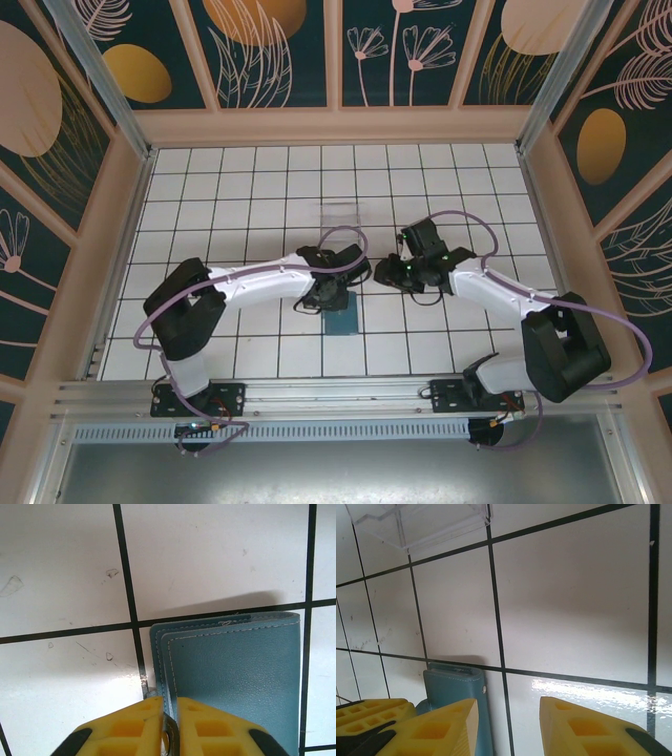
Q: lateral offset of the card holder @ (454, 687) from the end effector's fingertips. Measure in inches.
Left 1.8 inches.
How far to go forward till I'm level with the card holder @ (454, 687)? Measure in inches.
2.7 inches.
